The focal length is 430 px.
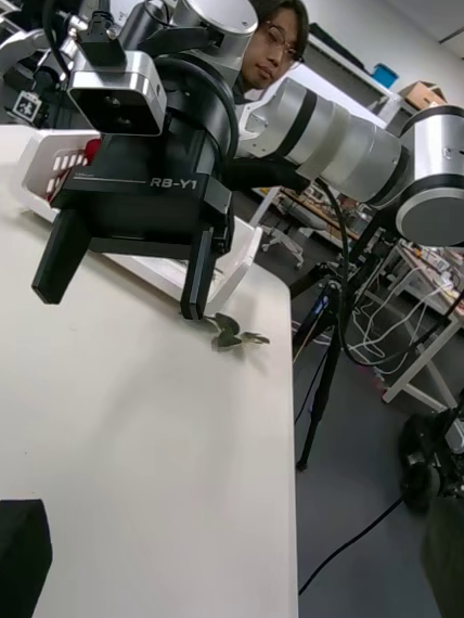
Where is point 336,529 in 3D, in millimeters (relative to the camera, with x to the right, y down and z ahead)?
(400, 843, 1622)

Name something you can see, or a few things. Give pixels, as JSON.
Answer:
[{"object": "red flowers", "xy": [90, 154]}]

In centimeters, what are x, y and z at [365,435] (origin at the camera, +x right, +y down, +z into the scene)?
(72.7, 68.6, 230.2)

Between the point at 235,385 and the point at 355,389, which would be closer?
the point at 235,385

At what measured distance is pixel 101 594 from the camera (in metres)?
0.29

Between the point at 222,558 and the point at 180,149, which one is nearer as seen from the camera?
the point at 180,149

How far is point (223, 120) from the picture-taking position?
30.4cm

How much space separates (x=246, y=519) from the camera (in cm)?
40.8

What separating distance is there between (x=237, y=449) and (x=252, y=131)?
1.120 ft

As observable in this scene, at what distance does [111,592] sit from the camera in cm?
29.7

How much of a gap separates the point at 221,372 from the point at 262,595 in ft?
0.92

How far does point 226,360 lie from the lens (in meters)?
0.62

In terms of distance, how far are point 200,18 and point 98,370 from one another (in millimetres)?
344

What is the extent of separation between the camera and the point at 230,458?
0.47m

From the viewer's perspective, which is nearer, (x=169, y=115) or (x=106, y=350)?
(x=169, y=115)

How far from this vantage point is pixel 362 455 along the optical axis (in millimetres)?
2118

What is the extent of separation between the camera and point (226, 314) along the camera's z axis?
73.6 cm

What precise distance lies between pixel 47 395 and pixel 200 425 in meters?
0.17
